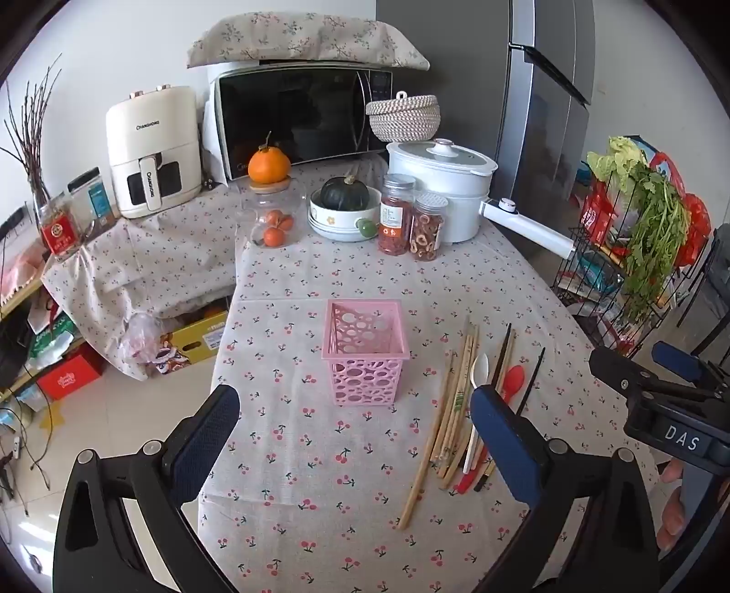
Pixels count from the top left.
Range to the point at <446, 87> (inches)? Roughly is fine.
Estimated at 24 in.

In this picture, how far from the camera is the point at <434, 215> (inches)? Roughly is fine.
Its depth is about 18 in.

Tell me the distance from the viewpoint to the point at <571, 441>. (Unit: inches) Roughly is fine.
I'd say 10 in.

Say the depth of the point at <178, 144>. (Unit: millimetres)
It's 447 mm away.

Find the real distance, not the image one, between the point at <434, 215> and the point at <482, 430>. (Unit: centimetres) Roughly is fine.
Around 43 cm.

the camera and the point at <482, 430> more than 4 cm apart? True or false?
True

